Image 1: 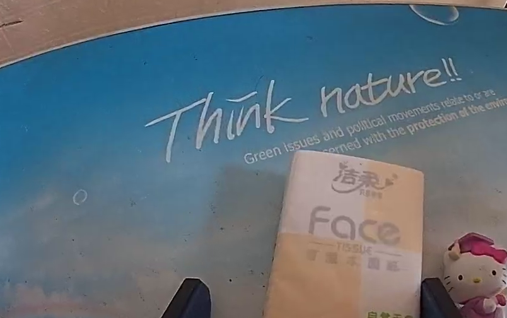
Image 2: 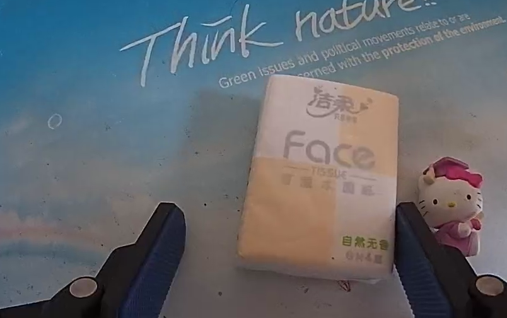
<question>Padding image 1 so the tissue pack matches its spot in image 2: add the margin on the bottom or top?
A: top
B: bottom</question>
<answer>B</answer>
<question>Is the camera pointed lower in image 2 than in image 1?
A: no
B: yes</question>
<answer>B</answer>
